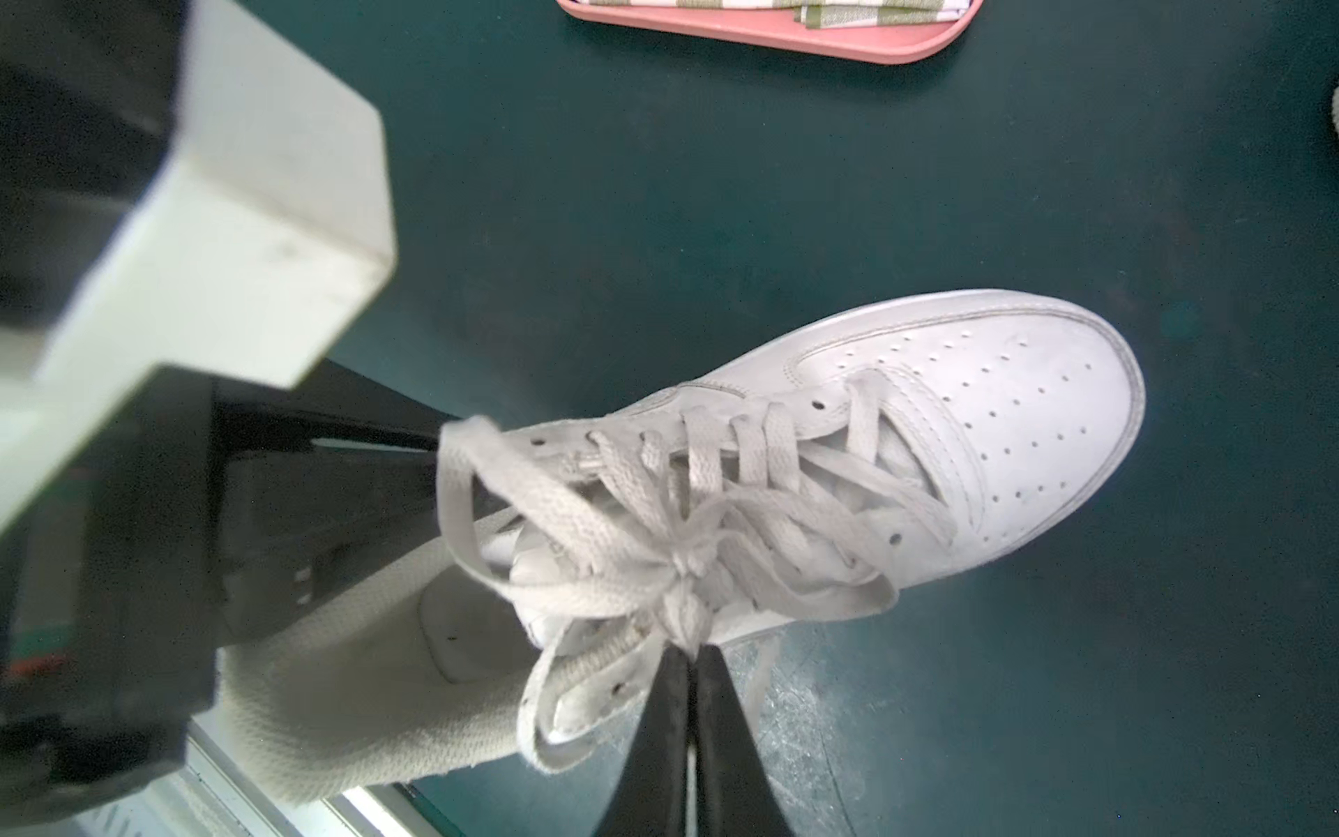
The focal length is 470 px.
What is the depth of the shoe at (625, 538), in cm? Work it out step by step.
Actual size: about 26.4 cm
Edges: (236, 728), (1090, 312)
Size in pixels = sqrt((1090 - 236)^2 + (728 - 312)^2) = 950 px
Distance from the camera = focal length * actual size / size in pixels = 470 * 26.4 / 950 = 13.1 cm
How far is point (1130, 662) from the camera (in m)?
0.176
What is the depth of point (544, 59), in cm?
26.5
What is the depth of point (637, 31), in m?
0.255
